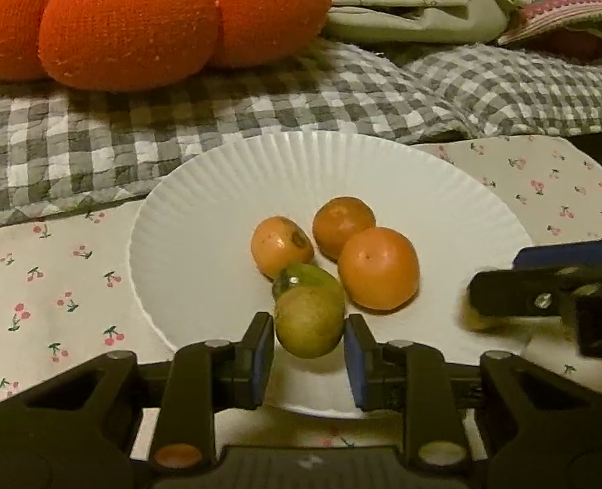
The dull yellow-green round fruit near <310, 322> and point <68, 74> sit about 23.3 centimetres from each other.
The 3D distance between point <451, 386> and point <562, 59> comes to 63.4 centimetres.
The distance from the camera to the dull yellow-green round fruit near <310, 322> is 14.3 centimetres.
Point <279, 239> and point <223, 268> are 3.3 centimetres apart.
